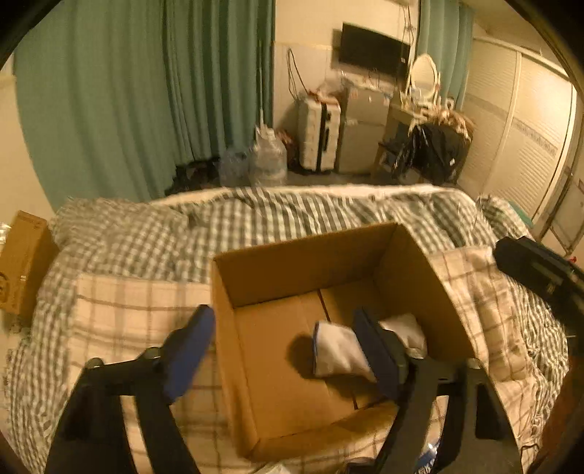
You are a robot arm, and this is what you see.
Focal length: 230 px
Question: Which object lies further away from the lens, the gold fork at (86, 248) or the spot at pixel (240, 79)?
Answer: I don't see a gold fork.

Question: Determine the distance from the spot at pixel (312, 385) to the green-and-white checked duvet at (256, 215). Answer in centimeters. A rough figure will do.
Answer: 27 cm

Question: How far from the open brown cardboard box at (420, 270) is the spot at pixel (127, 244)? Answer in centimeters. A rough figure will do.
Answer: 42 cm

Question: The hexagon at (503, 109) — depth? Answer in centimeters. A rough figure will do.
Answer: I don't see any hexagon in this image.

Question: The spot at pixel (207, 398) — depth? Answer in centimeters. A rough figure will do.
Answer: 20 cm

